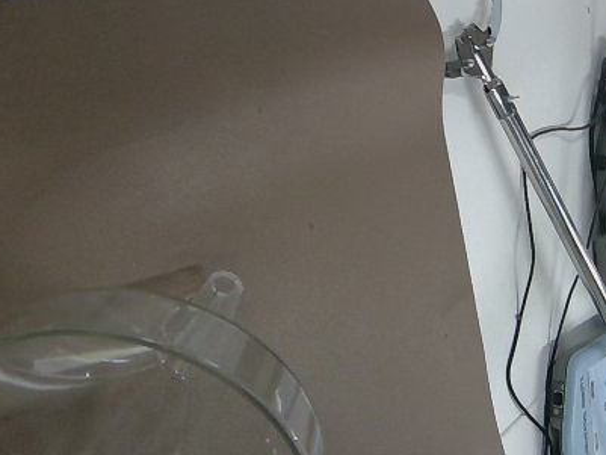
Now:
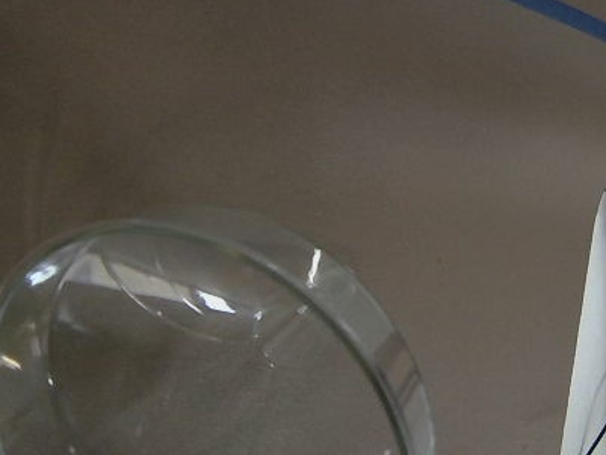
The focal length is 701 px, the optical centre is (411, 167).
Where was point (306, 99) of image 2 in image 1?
[130, 151]
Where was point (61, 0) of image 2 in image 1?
out of view
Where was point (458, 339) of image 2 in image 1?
[354, 279]
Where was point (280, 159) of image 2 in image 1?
[129, 212]
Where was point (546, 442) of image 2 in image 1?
[464, 322]
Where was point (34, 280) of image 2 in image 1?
out of view
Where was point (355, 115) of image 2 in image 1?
[183, 143]
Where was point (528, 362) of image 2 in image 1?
[424, 268]
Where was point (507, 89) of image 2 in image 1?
[317, 56]
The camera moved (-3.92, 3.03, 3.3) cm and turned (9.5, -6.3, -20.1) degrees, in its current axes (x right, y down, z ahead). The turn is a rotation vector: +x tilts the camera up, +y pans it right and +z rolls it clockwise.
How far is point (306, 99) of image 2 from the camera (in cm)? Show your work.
In image 1: (130, 151)
Lens distortion: small
Corrected for the turn = (130, 151) rotated by (-9.5, 6.3, 20.1) degrees = (217, 185)
Disparity in x = 217 − 306 = -89 px
Pixels from centre = 217 − 411 = -194 px
Depth = (focal length × move right − pixels from centre × move ahead) ÷ disparity = (701 × (-3.92) − (-194) × 3.3) ÷ (-89) = (-2747.92 − (-640.2)) ÷ (-89) = -2107.72 ÷ (-89) = 23.7 cm
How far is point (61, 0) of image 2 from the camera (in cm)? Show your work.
In image 1: out of view, so can't triangulate
Depth by eye ≈ 18.5 cm
